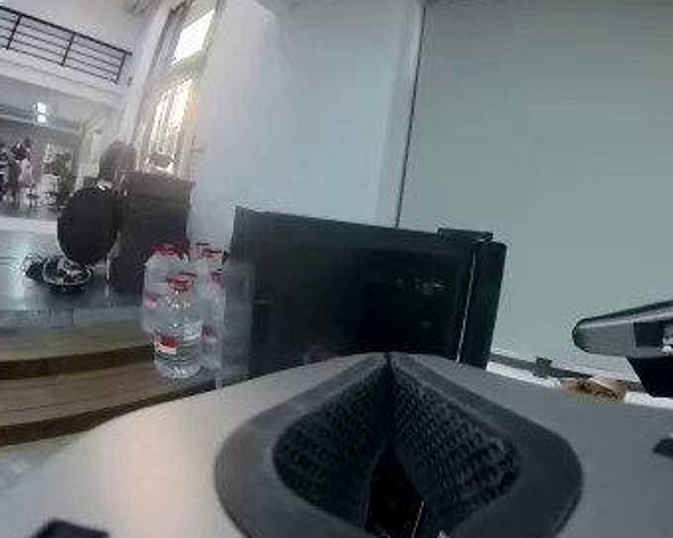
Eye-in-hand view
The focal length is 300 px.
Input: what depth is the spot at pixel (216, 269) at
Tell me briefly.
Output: Estimated at 6.2 ft.
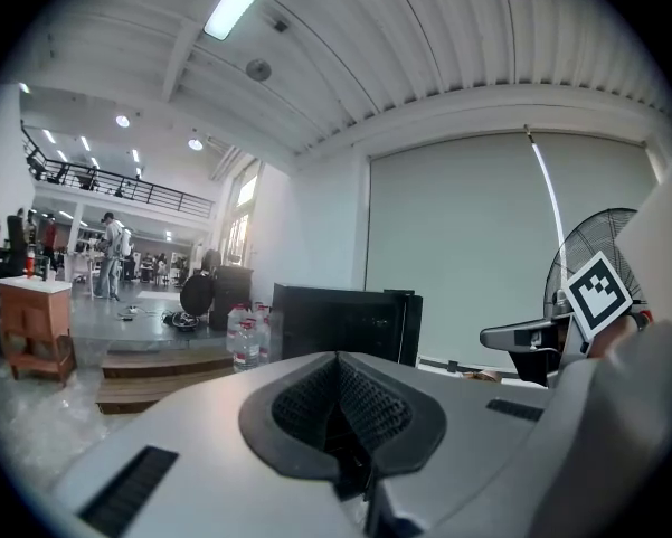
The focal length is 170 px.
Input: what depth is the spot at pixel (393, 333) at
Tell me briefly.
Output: Estimated at 1.8 ft.
